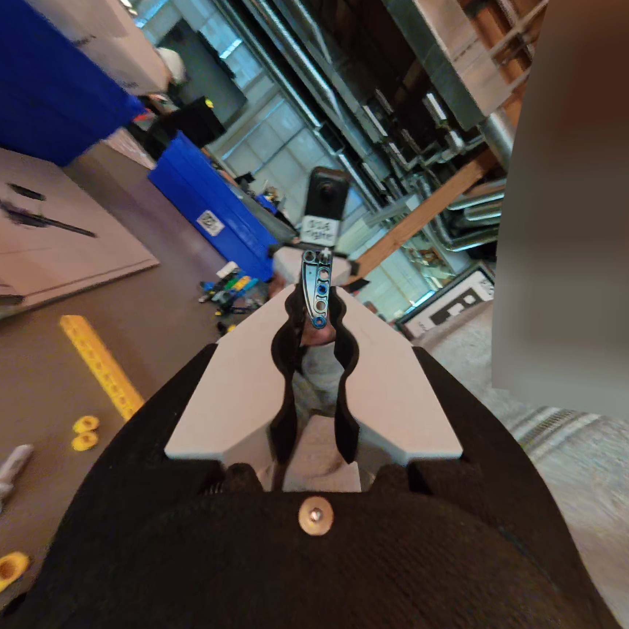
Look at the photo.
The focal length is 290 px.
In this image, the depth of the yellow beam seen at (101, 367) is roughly seven inches.
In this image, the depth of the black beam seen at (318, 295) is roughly six inches.
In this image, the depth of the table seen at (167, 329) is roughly ten inches.
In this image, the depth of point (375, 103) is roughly one hundred sixty-seven inches.
